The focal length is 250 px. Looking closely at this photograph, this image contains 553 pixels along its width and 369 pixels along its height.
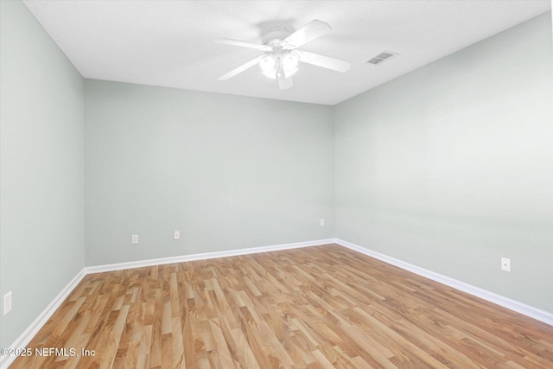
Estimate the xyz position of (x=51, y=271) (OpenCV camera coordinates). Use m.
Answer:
(-1.98, 0.77, 2.23)

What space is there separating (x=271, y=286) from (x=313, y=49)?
2514mm

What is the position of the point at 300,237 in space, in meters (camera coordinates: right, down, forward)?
(0.41, 0.90, 4.32)

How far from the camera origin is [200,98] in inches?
145

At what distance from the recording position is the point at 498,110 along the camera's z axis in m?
2.32

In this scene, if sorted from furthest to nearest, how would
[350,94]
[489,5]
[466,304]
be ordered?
1. [350,94]
2. [466,304]
3. [489,5]

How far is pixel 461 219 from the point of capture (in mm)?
2613

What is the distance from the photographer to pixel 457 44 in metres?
2.48

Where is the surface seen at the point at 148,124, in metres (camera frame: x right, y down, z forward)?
(-1.74, -0.82, 3.44)

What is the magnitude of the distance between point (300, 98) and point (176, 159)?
2151 millimetres

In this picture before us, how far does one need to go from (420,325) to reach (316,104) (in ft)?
11.7

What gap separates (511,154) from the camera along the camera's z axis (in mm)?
2227

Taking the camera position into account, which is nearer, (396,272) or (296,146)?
(396,272)

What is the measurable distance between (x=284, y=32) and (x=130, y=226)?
2.98 metres

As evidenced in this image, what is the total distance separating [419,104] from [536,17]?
1126 mm

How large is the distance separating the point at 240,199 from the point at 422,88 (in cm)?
281

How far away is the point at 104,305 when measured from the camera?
2.34 metres

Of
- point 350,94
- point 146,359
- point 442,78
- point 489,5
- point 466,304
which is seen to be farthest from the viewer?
point 350,94

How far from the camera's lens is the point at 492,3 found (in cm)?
189

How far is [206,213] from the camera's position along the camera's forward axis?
3.72m

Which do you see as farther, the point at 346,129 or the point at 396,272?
the point at 346,129

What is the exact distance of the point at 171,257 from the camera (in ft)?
11.6
